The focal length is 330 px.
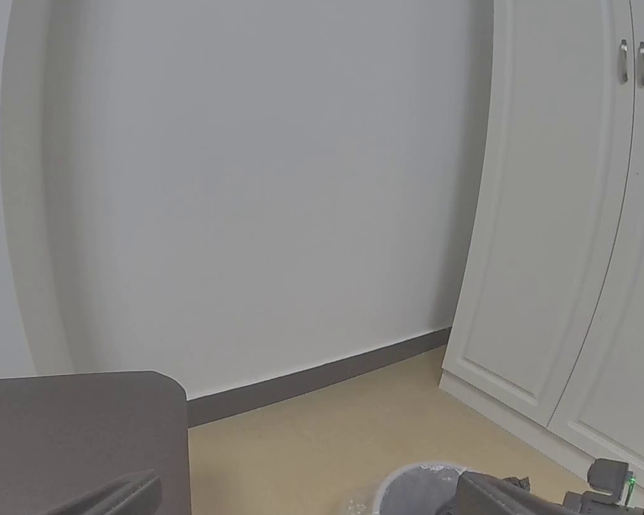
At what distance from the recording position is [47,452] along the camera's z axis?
0.524ft

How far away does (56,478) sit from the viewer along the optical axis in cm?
14.1

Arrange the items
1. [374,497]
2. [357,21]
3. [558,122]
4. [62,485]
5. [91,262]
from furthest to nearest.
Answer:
[357,21]
[558,122]
[91,262]
[374,497]
[62,485]

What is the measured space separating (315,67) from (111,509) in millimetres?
896

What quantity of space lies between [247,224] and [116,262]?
306 mm

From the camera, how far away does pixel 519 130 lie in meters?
0.813

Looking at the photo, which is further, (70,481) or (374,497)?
(374,497)

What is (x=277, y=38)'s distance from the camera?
69.9 cm

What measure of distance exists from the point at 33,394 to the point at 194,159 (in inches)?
21.76

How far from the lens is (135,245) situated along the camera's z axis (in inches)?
24.42

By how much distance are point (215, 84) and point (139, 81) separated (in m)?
0.157

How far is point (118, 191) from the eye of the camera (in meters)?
0.581

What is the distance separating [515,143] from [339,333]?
0.769 m

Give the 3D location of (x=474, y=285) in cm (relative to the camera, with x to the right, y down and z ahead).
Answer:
(47.3, 7.6, 95.5)

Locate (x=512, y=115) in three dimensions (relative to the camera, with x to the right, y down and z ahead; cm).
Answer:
(53.1, -41.7, 82.6)

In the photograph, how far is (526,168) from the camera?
80.6cm

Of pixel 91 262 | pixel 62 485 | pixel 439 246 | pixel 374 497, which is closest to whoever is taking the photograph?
pixel 62 485

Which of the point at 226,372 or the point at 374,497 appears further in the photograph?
the point at 226,372

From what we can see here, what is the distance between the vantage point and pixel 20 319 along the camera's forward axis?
0.299 metres

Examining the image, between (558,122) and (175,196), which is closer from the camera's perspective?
(175,196)

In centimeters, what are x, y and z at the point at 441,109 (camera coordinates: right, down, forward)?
(40.7, -51.8, 106.7)

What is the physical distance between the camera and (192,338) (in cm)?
73.1

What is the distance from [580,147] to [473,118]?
56.7 centimetres
